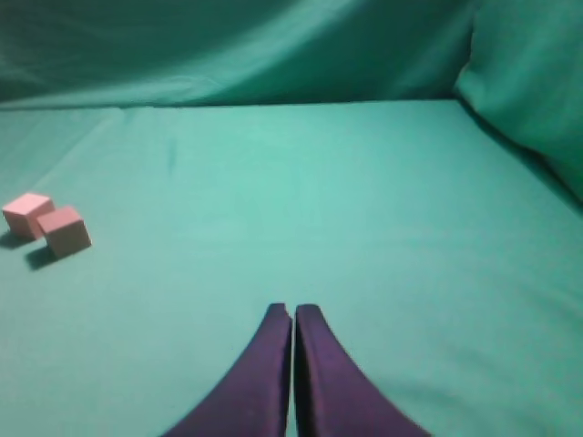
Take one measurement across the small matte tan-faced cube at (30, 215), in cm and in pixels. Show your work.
Actual size ≈ 4.3 cm
Edge pixels: (21, 196), (41, 236)
Size in pixels = √((41 - 21)² + (236 - 196)²) = 45 px
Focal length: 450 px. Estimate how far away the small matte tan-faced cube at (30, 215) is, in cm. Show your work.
Distance from the camera = focal length × actual size / size in pixels = 450 × 4.3 / 45 = 43.0 cm
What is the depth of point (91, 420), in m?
0.251
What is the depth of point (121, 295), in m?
0.334
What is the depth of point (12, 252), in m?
0.385
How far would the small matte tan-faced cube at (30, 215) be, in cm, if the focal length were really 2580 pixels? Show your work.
Distance from the camera = focal length × actual size / size in pixels = 2580 × 4.3 / 45 = 246.5 cm
